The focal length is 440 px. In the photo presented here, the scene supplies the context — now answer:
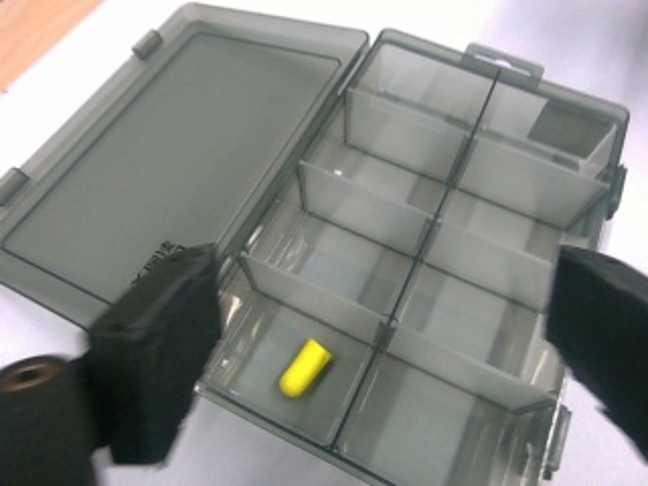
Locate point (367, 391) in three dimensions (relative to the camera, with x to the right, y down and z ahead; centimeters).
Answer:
(1.9, 6.4, 18.9)

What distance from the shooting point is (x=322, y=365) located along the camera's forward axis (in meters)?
0.187

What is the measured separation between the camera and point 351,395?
0.186 metres

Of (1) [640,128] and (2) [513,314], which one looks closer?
(2) [513,314]

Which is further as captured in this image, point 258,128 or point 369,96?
point 258,128

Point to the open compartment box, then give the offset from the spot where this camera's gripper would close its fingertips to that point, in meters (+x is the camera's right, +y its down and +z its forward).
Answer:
(442,252), offset (0.038, -0.003, 0.084)

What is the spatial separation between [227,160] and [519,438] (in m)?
0.194

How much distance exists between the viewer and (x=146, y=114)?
258 millimetres

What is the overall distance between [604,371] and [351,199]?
0.441 feet

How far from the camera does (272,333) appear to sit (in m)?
0.201

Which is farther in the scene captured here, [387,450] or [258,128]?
[258,128]

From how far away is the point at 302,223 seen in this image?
0.737ft

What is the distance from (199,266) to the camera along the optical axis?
8.7cm

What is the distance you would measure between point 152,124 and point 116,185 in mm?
42

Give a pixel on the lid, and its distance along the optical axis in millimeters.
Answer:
(160, 160), 244 millimeters

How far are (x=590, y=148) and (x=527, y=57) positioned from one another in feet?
0.296

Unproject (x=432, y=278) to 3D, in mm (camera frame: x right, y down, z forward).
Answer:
(53, 17, 211)

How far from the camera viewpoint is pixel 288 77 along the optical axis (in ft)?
0.874

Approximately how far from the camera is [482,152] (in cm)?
20.3

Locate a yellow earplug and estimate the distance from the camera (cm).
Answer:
(306, 365), 18.3 cm
